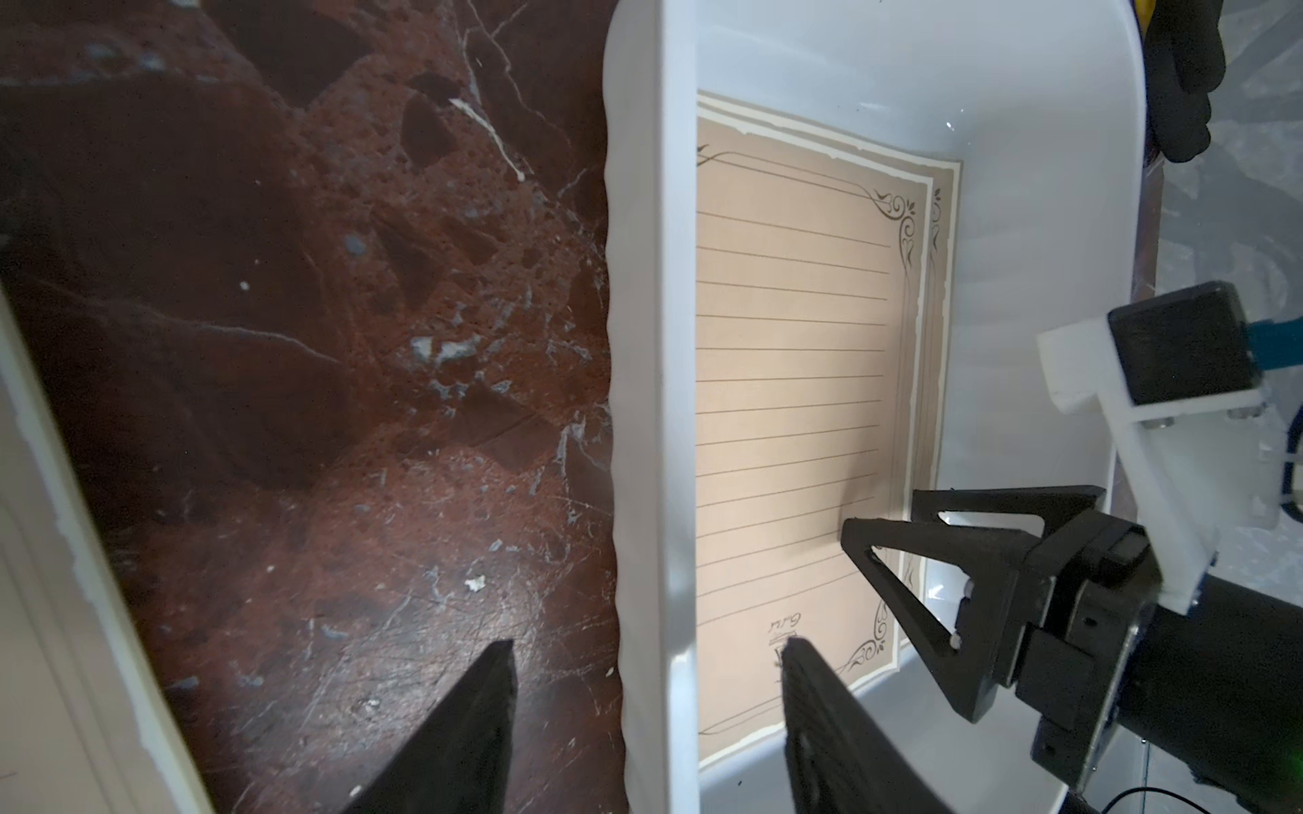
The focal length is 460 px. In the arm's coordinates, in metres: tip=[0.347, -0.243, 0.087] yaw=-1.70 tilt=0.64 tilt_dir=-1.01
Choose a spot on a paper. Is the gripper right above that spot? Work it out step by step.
Paper: at (825, 218)
Spot straight below the gripper: (543, 545)
Error right in the image ≈ 0.128 m
Error up in the image ≈ 0.119 m
Image right, in the arm's axes = (cos(yaw), sin(yaw)) = (cos(-1.70), sin(-1.70)) = (-0.129, -0.992)
Image up, in the arm's axes = (-sin(yaw), cos(yaw)) = (0.992, -0.129)
Move = error right × image right + error up × image up = 0.128 × (-0.129, -0.992) + 0.119 × (0.992, -0.129) = (0.102, -0.142) m
Goal = tip + move = (0.347, -0.243) + (0.102, -0.142) = (0.449, -0.385) m
Length of the move = √(0.102² + (-0.142)²) = 0.175 m
Lined up (within 0.02 m)? 0.175 ≥ 0.02, so no
